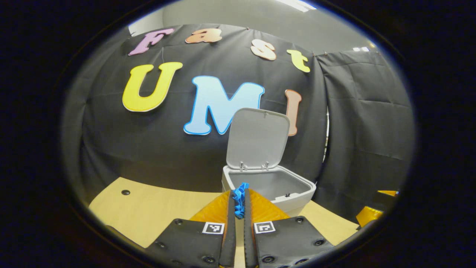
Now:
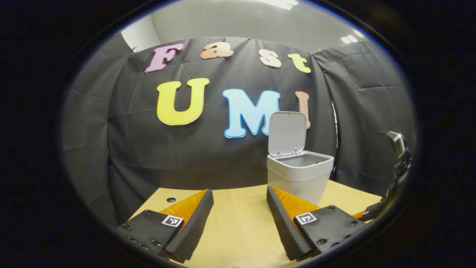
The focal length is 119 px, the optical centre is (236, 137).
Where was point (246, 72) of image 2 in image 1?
[229, 59]
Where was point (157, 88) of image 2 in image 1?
[131, 70]
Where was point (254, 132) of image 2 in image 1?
[221, 131]
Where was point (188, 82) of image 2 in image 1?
[160, 66]
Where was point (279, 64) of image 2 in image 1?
[273, 57]
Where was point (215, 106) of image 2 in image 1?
[182, 94]
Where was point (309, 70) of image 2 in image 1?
[308, 69]
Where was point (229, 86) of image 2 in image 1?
[203, 73]
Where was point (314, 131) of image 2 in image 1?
[300, 140]
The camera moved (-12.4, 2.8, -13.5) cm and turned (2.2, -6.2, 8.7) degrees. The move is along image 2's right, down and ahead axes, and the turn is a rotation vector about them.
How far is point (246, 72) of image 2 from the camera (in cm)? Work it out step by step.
In image 1: (229, 59)
Lens distortion: too large to triangulate
Estimated depth ≈ 72.5 cm
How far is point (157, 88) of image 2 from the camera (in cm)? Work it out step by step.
In image 1: (131, 70)
Lens distortion: too large to triangulate
Estimated depth ≈ 61.2 cm
